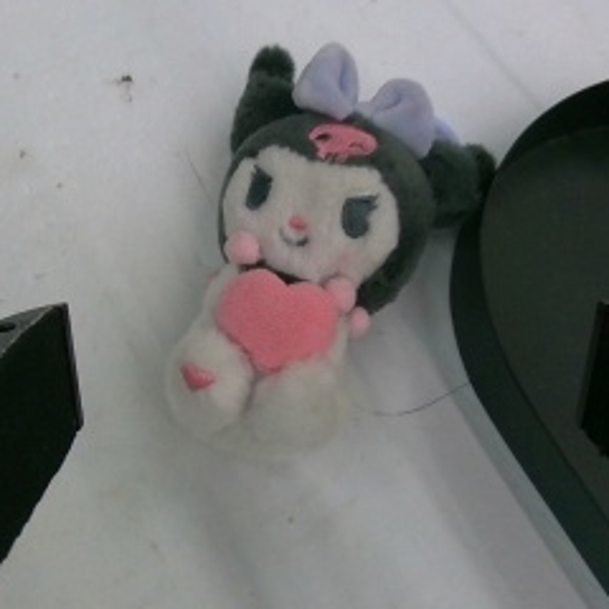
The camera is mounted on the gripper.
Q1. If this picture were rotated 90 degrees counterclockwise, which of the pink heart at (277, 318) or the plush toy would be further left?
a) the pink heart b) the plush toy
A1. b

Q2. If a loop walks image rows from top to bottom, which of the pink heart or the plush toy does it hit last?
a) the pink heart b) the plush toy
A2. a

